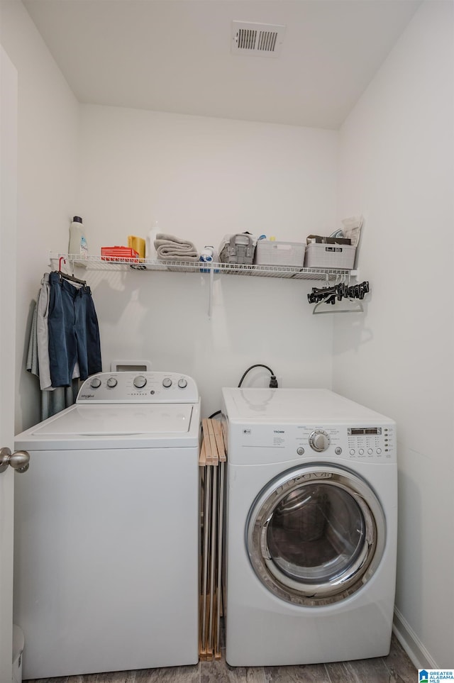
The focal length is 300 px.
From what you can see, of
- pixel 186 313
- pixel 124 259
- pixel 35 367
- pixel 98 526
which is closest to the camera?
pixel 98 526

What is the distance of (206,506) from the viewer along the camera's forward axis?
132 centimetres

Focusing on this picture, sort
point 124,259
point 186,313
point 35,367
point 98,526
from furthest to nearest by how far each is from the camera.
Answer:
point 186,313 > point 124,259 > point 35,367 > point 98,526

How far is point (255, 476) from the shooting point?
3.80 feet

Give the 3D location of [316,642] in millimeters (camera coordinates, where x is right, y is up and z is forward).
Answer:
(366, -1236, 1215)

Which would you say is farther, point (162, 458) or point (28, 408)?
point (28, 408)

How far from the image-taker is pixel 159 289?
193 cm

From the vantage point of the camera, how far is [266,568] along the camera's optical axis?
1.16 meters

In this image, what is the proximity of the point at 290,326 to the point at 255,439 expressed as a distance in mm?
1054

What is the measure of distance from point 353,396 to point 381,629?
103 cm

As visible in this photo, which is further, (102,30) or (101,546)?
(102,30)

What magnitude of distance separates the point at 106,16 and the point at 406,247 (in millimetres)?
1724

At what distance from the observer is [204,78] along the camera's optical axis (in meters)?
1.64

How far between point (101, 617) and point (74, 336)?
1.19 metres

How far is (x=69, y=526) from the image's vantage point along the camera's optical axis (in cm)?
109

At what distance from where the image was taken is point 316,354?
6.79 feet

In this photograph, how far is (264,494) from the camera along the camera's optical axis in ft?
3.79

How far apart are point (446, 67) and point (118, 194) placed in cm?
173

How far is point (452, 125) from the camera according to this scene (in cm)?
111

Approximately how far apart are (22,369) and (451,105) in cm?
206

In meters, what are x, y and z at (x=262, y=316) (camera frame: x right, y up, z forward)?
(0.24, 0.17, 2.01)

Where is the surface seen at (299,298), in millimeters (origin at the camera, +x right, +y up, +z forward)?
(503, 295, 2047)

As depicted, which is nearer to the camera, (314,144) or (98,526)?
(98,526)
